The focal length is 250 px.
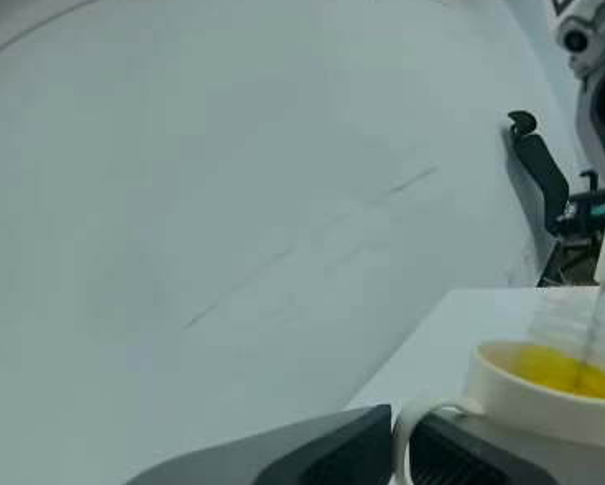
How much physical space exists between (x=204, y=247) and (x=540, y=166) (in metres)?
1.81

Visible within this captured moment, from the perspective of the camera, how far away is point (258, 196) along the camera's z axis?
68.7 cm

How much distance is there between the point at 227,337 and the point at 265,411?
0.717 ft

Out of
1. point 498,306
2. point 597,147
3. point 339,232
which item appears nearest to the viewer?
point 597,147

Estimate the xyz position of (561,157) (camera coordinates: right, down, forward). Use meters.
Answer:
(2.108, -0.896, 1.371)

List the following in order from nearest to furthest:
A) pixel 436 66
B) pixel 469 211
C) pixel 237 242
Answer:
1. pixel 237 242
2. pixel 469 211
3. pixel 436 66

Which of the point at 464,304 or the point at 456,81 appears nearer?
the point at 464,304

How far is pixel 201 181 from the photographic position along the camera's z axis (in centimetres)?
64.6

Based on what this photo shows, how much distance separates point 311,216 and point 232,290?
28.7 centimetres

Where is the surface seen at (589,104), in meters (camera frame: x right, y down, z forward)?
(0.184, -0.115, 0.091)

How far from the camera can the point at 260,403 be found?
1.920 feet

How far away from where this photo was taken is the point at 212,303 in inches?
23.88

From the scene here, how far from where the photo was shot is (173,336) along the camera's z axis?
0.57 m

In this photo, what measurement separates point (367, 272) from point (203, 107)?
0.66 m

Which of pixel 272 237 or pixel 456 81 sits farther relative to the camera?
pixel 456 81

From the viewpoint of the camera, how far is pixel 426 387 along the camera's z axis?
13.69 inches

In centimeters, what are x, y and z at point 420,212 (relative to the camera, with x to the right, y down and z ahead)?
(42.7, -12.4, 86.1)

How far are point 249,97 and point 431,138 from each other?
72.7 centimetres

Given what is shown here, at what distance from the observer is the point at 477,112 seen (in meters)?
1.14

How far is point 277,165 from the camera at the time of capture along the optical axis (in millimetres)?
714

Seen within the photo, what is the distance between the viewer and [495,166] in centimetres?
112.2

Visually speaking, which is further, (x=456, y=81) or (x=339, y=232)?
(x=456, y=81)

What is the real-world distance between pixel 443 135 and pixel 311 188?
0.72 m
